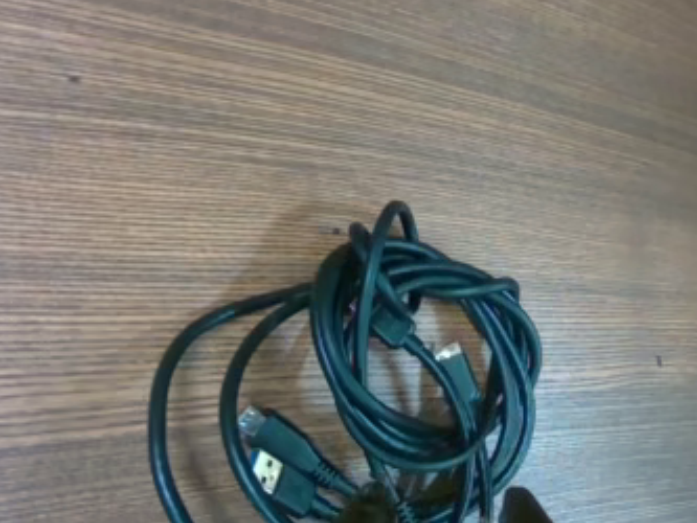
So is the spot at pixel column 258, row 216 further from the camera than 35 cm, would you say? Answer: no
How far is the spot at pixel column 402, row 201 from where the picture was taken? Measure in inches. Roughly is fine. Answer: That's 12 in.
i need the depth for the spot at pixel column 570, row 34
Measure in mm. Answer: Around 379 mm.
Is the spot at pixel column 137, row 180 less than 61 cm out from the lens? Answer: yes
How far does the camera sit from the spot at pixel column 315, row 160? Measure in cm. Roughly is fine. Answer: It's 29 cm away.
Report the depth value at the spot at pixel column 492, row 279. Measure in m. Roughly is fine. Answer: 0.30 m, roughly.
